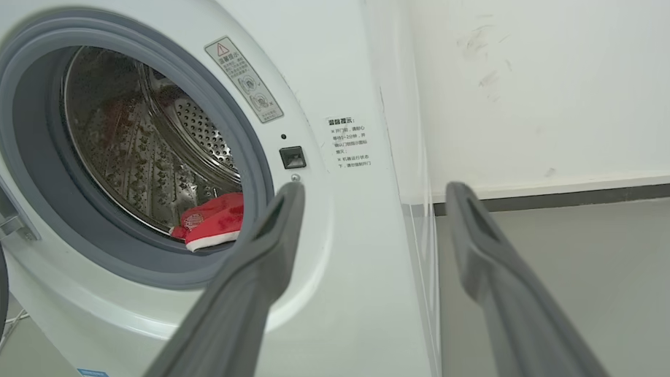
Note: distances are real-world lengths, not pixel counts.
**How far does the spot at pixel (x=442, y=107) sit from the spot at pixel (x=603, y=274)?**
51.7 cm

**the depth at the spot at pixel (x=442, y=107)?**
88.0 cm

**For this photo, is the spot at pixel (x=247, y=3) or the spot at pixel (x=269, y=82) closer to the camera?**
The spot at pixel (x=247, y=3)

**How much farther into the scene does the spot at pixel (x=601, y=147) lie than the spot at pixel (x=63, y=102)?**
31.9 cm

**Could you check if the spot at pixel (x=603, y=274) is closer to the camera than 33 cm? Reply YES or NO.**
NO

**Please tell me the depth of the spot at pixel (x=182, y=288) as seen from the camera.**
50.5 cm

